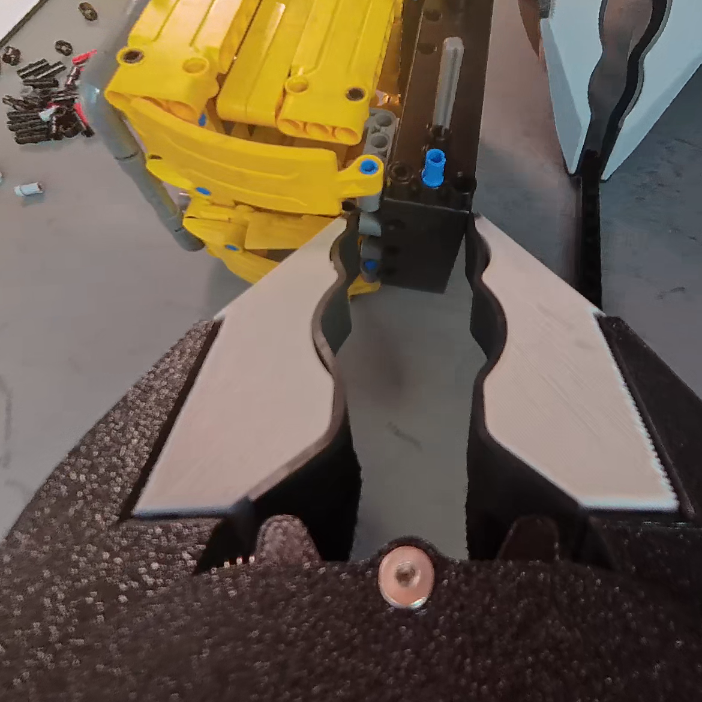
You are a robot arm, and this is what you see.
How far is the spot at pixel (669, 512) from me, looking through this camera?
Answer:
The spot at pixel (669, 512) is at a depth of 62 millimetres.
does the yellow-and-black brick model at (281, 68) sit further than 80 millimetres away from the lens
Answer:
Yes
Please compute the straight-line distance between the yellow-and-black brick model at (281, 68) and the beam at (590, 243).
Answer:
The estimated distance from the beam at (590, 243) to the yellow-and-black brick model at (281, 68) is 132 millimetres.
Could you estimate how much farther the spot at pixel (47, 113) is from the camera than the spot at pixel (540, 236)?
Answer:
From the viewpoint, the spot at pixel (47, 113) is farther than the spot at pixel (540, 236) by approximately 64 millimetres.
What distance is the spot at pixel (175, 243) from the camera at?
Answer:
From where the picture was taken, the spot at pixel (175, 243) is about 218 millimetres away.
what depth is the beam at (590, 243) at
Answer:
The depth of the beam at (590, 243) is 179 millimetres.
